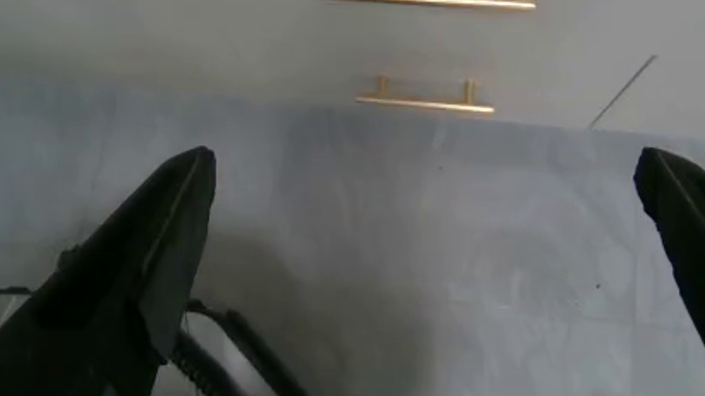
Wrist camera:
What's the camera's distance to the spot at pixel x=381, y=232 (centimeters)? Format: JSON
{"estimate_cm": 75}
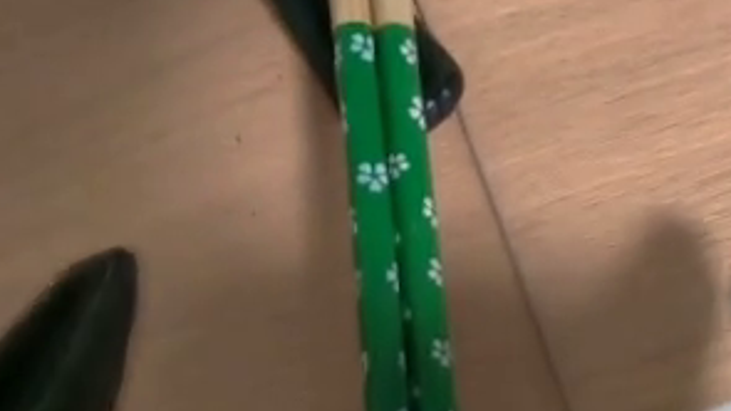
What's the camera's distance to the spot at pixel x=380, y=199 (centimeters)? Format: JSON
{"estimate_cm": 14}
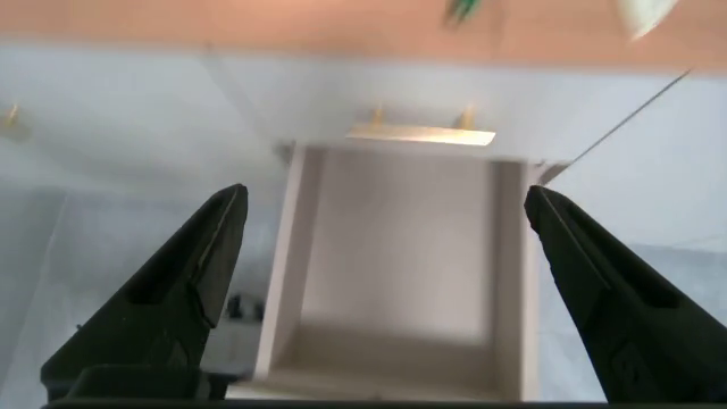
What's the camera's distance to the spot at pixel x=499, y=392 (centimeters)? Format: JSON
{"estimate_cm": 54}
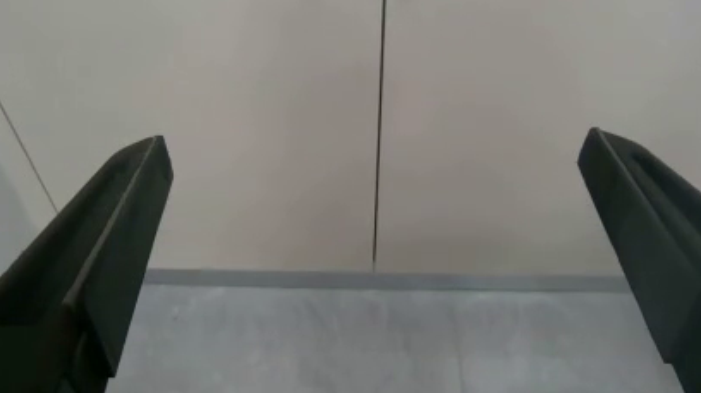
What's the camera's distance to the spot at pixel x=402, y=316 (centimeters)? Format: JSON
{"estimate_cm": 82}
